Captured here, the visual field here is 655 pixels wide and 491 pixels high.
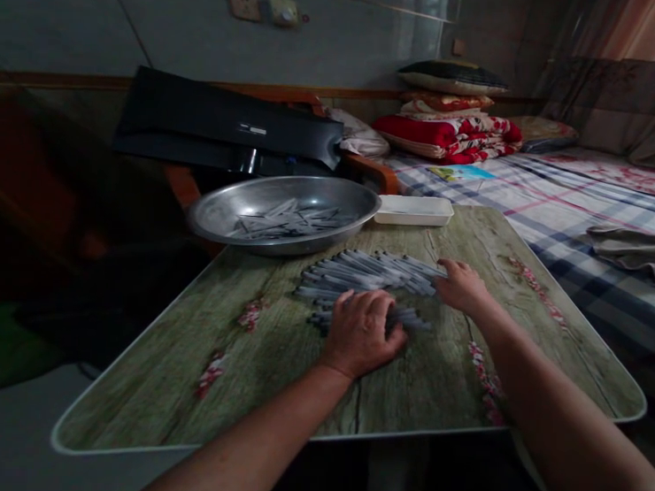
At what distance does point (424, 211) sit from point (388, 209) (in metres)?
0.107

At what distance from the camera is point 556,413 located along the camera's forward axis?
23.4 cm

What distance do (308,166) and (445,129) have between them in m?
0.613

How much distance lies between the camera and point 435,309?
445 millimetres

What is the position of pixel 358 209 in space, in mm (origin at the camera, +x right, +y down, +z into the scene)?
(79, -121, 700)

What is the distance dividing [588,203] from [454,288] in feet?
2.901

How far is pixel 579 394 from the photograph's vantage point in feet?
0.756

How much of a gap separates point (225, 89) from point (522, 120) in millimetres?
1637

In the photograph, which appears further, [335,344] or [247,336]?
[247,336]

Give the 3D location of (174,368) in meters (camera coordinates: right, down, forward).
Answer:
(-0.173, 0.200, 0.444)

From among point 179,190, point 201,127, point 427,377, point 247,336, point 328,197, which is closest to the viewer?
point 427,377

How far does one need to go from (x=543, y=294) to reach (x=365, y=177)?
104.2 cm

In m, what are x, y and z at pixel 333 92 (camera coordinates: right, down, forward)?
(0.025, -0.912, 1.208)

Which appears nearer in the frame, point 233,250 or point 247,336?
point 247,336

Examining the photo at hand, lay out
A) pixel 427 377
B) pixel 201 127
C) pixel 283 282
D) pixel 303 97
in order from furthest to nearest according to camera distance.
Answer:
pixel 303 97 > pixel 201 127 > pixel 283 282 > pixel 427 377

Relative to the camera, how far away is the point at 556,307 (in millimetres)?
404

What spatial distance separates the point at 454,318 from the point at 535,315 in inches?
5.64

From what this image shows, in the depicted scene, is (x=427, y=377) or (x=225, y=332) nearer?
(x=427, y=377)

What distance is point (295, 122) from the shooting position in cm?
115.0

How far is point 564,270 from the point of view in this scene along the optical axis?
53.7 cm

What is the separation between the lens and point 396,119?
1.286 meters

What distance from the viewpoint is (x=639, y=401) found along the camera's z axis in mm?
273

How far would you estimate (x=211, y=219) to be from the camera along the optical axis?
678 millimetres
